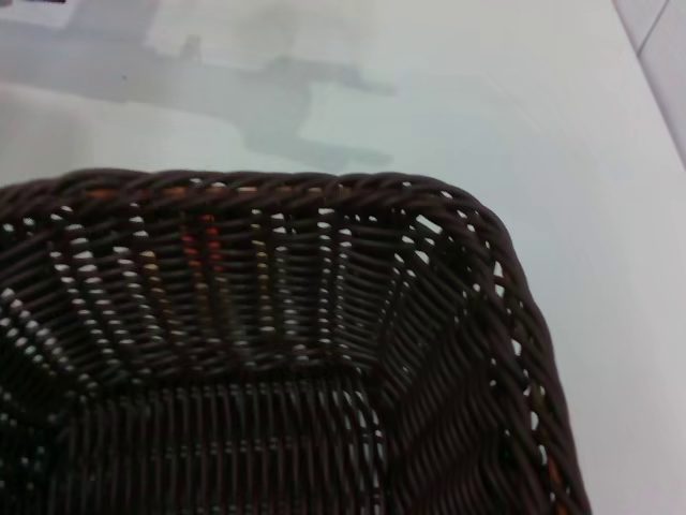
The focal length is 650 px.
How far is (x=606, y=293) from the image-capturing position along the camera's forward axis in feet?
1.20

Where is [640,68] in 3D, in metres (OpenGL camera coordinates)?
(0.216, 0.142, -0.487)

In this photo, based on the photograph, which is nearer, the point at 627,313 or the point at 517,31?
the point at 627,313

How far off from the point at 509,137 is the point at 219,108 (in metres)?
0.19

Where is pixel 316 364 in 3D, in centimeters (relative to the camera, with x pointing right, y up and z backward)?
(-1.6, -5.2, -31.8)

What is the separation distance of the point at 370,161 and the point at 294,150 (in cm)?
4.8

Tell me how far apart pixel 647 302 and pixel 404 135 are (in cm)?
17.8

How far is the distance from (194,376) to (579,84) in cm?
34.7

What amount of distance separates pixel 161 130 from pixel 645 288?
30.3 cm

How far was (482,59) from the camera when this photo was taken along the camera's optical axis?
484mm

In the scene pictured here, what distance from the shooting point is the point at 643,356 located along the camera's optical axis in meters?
0.34

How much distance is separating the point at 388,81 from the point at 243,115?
0.11m

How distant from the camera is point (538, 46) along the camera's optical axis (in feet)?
1.64

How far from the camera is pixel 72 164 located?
382 millimetres

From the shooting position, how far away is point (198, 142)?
40.3 cm

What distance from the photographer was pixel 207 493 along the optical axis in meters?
0.28

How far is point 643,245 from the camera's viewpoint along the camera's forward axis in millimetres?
392

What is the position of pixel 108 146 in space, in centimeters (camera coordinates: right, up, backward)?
(-14.5, 6.7, -39.2)

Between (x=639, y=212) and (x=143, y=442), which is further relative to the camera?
(x=639, y=212)

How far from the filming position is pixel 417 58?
1.564 ft

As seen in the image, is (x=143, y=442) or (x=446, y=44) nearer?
(x=143, y=442)
